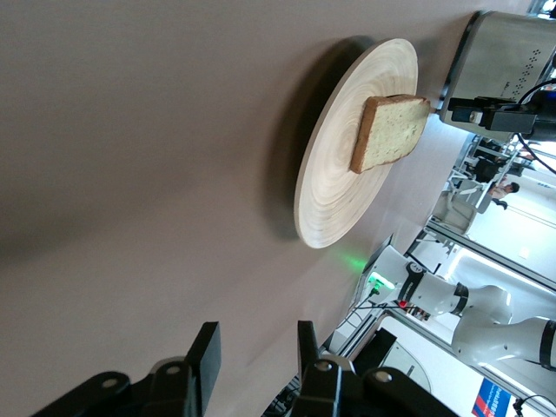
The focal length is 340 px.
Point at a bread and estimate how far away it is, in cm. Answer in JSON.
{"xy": [393, 121], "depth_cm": 46.9}
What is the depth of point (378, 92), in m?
0.440
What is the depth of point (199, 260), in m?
0.362
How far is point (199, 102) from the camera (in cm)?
26.7
